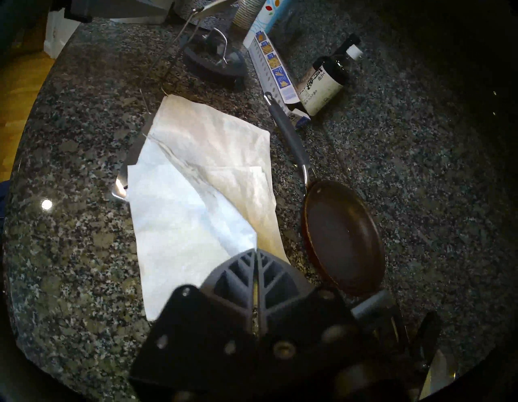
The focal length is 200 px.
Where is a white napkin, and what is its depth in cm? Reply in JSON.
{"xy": [211, 166], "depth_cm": 24.3}
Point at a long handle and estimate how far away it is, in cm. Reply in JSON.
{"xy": [283, 122], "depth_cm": 33.5}
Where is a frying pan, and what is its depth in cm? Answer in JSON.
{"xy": [344, 245], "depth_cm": 35.3}
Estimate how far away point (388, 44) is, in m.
0.364
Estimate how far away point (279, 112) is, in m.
0.336
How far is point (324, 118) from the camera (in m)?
0.535
